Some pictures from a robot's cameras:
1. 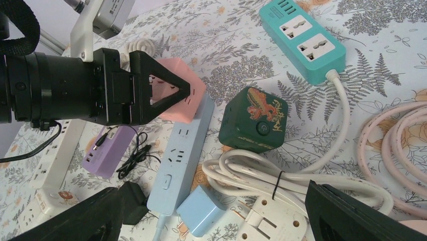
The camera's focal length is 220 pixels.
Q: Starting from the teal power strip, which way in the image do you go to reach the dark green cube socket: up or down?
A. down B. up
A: A
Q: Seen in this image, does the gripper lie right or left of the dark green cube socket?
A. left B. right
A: A
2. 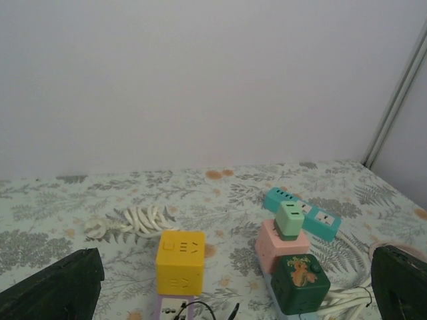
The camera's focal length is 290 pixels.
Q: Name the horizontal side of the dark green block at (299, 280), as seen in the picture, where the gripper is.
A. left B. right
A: A
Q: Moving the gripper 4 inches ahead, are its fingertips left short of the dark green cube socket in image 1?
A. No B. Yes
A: B
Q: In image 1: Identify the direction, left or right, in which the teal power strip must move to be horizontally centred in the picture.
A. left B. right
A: A
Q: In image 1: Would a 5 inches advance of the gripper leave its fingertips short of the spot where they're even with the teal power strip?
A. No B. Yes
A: B
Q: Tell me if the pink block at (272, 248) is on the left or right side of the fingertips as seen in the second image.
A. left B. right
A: B
